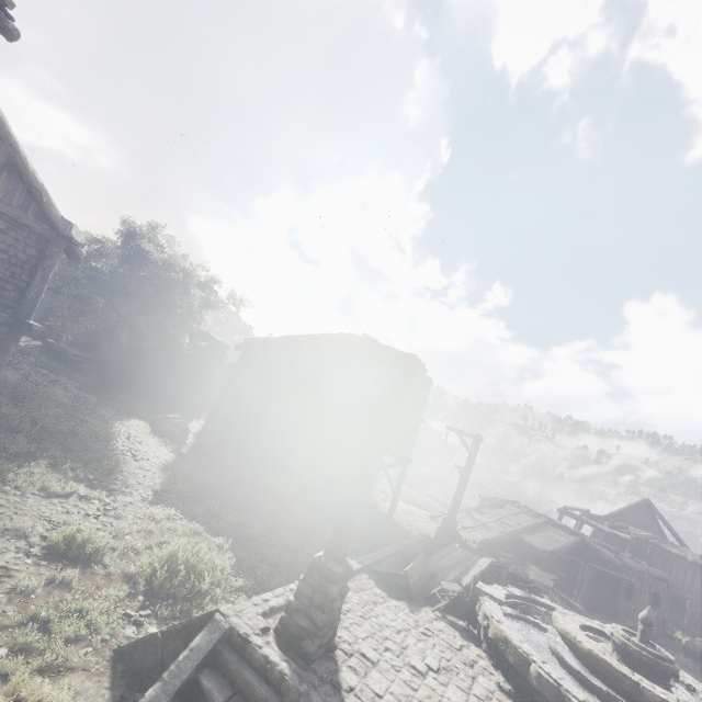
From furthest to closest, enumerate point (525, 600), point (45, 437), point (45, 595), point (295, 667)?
point (45, 437)
point (525, 600)
point (45, 595)
point (295, 667)

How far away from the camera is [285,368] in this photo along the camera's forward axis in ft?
75.6

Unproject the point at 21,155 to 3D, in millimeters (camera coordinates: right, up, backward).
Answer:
(-8840, 5251, -9414)

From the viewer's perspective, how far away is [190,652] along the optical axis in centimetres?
470

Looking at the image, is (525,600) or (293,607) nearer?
(293,607)

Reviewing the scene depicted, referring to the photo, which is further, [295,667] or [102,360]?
[102,360]

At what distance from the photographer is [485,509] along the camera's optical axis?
89.8 feet

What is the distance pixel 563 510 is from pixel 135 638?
39.0m

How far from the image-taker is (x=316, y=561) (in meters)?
5.48

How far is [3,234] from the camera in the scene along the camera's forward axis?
9.77m

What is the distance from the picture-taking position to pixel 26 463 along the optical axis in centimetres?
1030

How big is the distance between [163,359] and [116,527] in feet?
72.1

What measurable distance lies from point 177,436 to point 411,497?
2848 centimetres

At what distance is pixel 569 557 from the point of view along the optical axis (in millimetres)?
19469

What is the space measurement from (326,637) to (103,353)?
30.7 m

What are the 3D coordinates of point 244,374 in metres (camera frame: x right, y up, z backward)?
(-6.15, -1.36, -20.19)

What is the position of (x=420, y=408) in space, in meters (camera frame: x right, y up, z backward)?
(4.73, -3.91, -23.84)

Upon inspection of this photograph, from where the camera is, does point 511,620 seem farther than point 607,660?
Yes

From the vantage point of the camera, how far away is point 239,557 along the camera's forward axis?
10070mm

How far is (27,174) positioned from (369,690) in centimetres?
1419

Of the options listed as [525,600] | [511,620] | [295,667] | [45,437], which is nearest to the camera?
[295,667]

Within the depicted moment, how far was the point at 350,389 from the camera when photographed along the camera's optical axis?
19984mm

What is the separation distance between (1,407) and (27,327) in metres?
3.33
